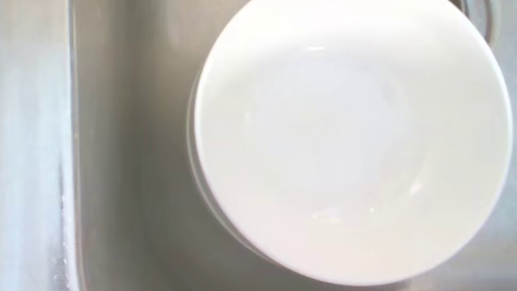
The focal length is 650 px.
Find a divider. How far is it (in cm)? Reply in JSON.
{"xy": [27, 106], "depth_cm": 21.2}
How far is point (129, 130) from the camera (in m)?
0.369
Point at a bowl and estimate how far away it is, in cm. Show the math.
Location: (355, 122)
Edges: (210, 53), (497, 197)
Span in pixels = sqrt((497 - 210)^2 + (197 - 53)^2) = 321 px
True span: about 14.6 cm
Depth = focal length * true span / span in pixels = 650 * 14.6 / 321 = 29.6 cm
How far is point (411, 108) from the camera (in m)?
0.320
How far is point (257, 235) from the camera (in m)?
0.303
